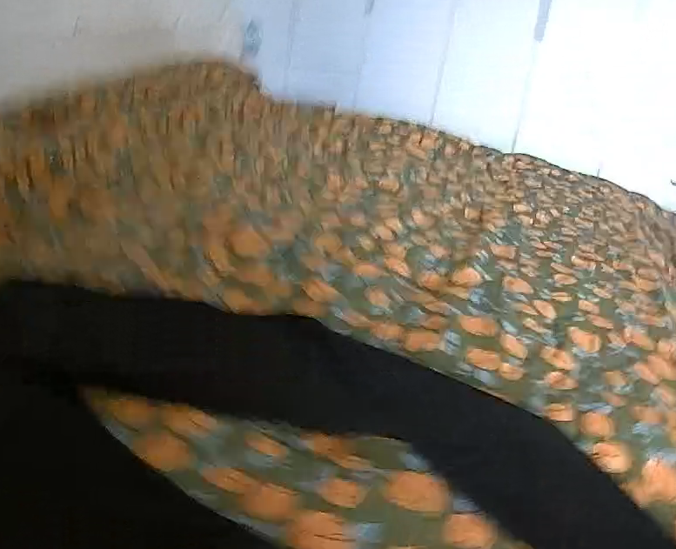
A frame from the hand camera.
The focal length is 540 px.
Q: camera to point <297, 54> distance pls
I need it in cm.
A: ~254.7 cm.
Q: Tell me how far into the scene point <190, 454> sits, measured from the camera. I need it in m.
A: ~0.407 m.
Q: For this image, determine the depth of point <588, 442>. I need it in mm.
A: ~451 mm.
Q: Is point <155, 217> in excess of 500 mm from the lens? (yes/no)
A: Yes.
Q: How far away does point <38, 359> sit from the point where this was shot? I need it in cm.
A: ~49.2 cm.
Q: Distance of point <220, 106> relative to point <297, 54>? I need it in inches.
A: ~46.4 in.
